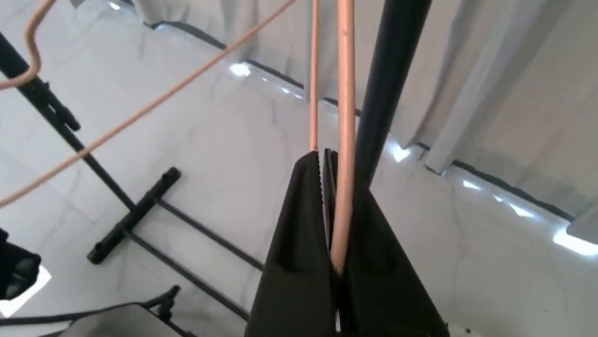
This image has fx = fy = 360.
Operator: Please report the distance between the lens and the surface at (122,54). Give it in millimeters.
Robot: Roughly 1650 millimeters from the viewpoint.
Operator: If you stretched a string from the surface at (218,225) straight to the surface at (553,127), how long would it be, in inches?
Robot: roughly 42.0 inches
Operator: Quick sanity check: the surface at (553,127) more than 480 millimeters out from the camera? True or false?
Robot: True
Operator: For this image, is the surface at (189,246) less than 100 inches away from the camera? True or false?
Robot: True
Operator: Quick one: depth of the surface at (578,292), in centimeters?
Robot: It's 107.4 centimeters away.
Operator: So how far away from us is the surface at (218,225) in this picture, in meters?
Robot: 1.191 meters or so.
